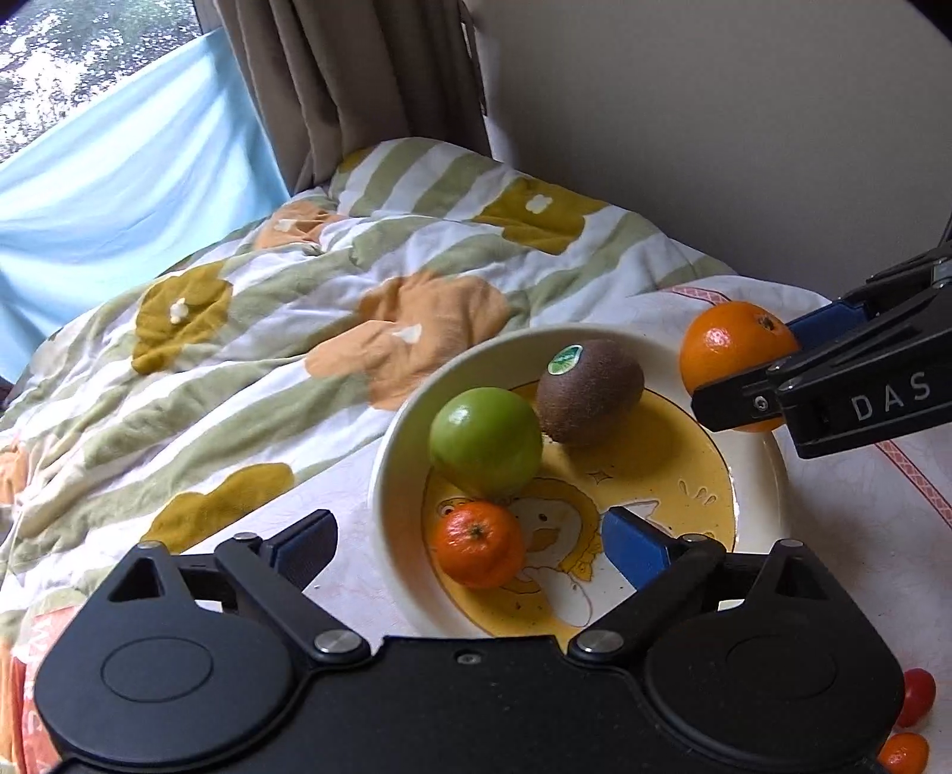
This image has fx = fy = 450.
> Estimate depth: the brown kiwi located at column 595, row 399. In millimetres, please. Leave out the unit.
211
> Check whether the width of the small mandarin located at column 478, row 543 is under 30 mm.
nope
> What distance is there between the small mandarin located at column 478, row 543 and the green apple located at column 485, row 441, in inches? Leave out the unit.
1.8
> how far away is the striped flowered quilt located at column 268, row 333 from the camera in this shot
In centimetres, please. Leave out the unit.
62.8
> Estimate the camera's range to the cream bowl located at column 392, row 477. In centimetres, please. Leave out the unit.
21.0
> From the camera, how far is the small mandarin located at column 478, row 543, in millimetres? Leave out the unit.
178
